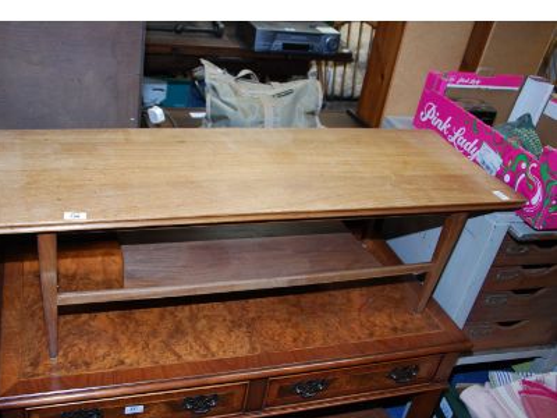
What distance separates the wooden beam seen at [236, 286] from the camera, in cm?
roughly 197.8 centimeters

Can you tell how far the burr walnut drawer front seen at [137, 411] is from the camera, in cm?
roughly 200.5 centimeters

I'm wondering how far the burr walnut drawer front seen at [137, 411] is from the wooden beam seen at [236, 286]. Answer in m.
roughly 0.355 meters

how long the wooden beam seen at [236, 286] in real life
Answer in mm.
roughly 786 millimeters

